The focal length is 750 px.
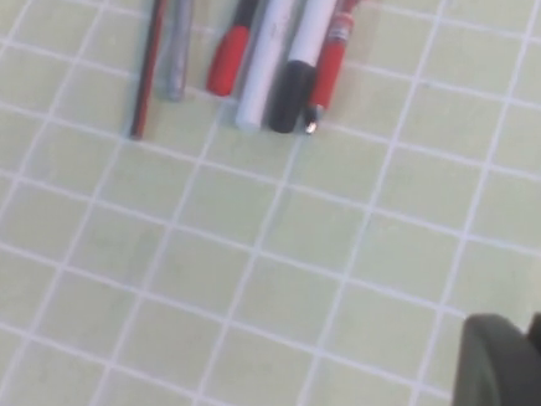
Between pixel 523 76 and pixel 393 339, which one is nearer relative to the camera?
pixel 393 339

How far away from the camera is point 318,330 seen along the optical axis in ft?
1.19

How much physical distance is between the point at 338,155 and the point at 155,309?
12.4 cm

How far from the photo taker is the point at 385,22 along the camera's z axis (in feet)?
1.40

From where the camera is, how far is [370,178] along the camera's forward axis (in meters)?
0.39

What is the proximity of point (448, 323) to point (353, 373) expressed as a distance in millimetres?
51

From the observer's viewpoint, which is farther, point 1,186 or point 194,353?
point 1,186

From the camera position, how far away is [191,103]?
418mm

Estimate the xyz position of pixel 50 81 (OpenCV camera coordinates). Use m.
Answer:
(-0.128, -0.071, 0.433)

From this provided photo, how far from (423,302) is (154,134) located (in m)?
0.17

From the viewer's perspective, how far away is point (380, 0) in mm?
432

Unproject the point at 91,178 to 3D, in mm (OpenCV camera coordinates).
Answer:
(-98, -14, 406)

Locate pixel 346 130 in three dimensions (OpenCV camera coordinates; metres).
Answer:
(0.040, -0.038, 0.403)

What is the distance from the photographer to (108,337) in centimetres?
37.1

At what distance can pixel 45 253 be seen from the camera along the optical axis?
1.285ft

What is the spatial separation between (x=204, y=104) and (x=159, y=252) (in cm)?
8.9

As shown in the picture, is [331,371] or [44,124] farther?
[44,124]

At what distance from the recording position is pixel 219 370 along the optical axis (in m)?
0.36

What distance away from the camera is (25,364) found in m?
0.37

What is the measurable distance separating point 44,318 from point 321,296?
0.467ft

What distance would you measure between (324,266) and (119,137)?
0.446 ft
